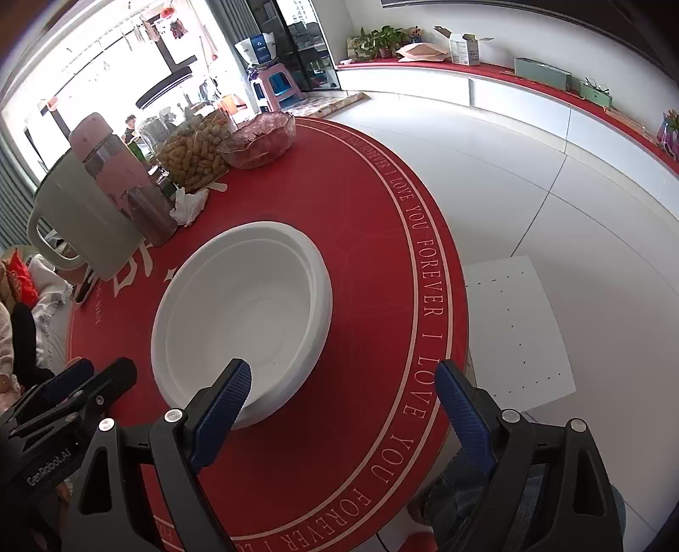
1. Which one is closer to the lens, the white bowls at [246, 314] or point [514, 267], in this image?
The white bowls at [246, 314].
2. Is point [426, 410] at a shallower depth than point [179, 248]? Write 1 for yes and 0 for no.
1
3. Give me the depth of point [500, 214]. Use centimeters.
70.3 centimeters.
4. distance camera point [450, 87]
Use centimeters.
101.1 centimeters.
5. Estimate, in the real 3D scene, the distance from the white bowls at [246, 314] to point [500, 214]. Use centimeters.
81.7 centimeters.
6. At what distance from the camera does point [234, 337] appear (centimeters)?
17.8 centimeters.
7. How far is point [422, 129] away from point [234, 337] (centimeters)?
135.4 centimeters.
